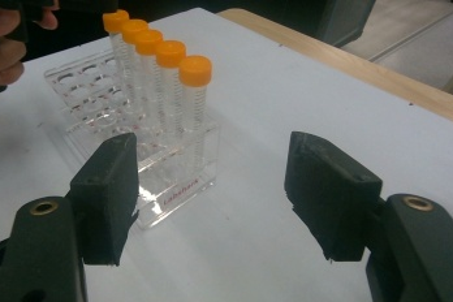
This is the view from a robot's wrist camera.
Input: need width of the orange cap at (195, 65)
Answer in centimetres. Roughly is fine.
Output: 2 cm
